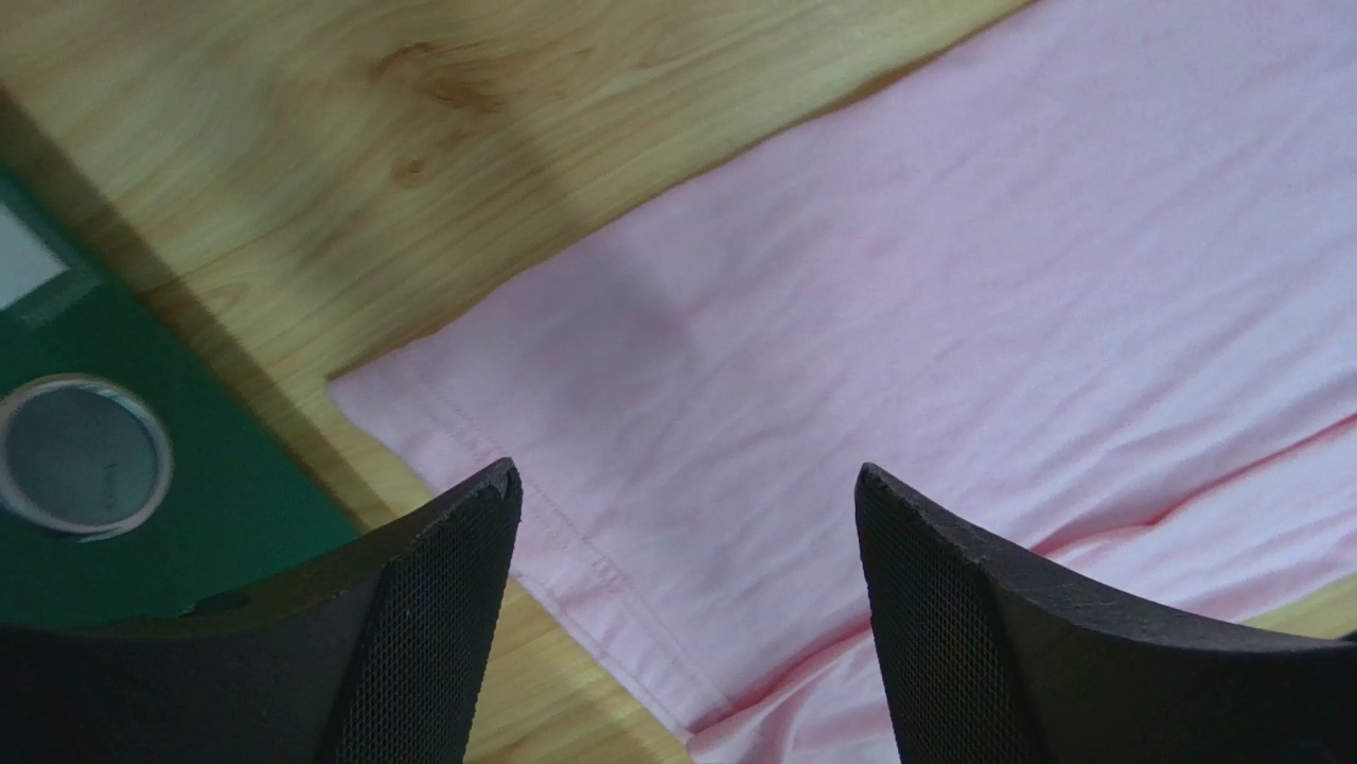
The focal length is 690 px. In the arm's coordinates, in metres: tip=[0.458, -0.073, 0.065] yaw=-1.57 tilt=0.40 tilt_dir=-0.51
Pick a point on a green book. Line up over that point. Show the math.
Green book: at (242, 521)
Going straight down, the gripper lands at: (649, 367)
Gap right in the picture ≈ -0.096 m
Gap up in the picture ≈ -0.009 m
Picture right, in the arm's axes = (cos(yaw), sin(yaw)) = (cos(-1.57), sin(-1.57)) = (0.001, -1.000)
Picture up, in the arm's axes = (-sin(yaw), cos(yaw)) = (1.000, 0.001)
Move = gap right * picture right + gap up * picture up = -0.096 * (0.001, -1.000) + (-0.009) * (1.000, 0.001) = (-0.009, 0.096) m
New position = tip + move = (0.458, -0.073) + (-0.009, 0.096) = (0.449, 0.023) m
Distance to move = sqrt((-0.009)^2 + 0.096^2) = 0.096 m
Lined up already (within 0.02 m)? 0.096 >= 0.02, so no
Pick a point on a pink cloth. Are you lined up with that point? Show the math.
Pink cloth: at (1001, 288)
Going straight down, the gripper lands at: (649, 367)
Gap right in the picture ≈ 0.106 m
Gap up in the picture ≈ 0.016 m
Picture right, in the arm's axes = (cos(yaw), sin(yaw)) = (cos(-1.57), sin(-1.57)) = (0.001, -1.000)
Picture up, in the arm's axes = (-sin(yaw), cos(yaw)) = (1.000, 0.001)
Move = gap right * picture right + gap up * picture up = 0.106 * (0.001, -1.000) + 0.016 * (1.000, 0.001) = (0.016, -0.106) m
New position = tip + move = (0.458, -0.073) + (0.016, -0.106) = (0.474, -0.179) m
Distance to move = sqrt(0.016^2 + (-0.106)^2) = 0.107 m
Lined up (within 0.02 m)? 0.107 >= 0.02, so no
